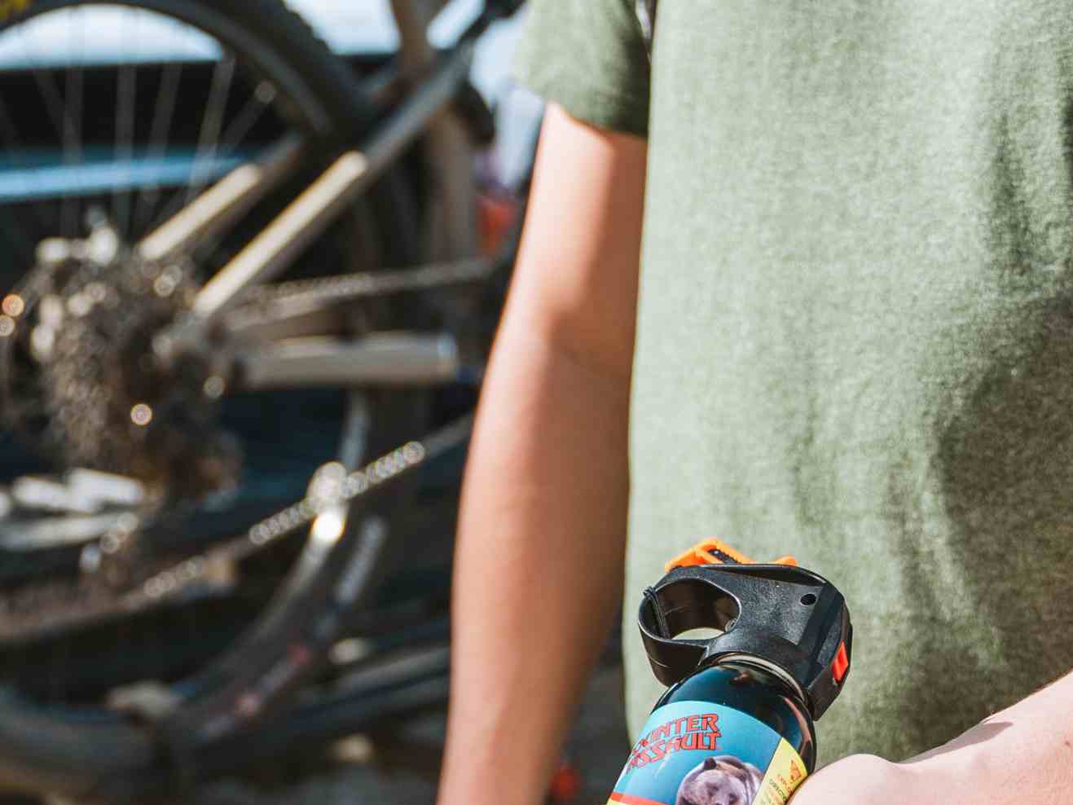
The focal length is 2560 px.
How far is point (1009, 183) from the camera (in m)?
0.97
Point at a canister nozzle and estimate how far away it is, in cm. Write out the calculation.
Location: (749, 623)
Edge pixels: (641, 609), (850, 638)
Size in pixels = sqrt((850 - 641)^2 + (638 - 609)^2) = 211 px
Physical size ≈ 7.2 cm
Depth = focal length * physical size / size in pixels = 2560 * 7.2 / 211 = 87.4 cm
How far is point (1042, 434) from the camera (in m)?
0.99
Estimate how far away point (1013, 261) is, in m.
0.97
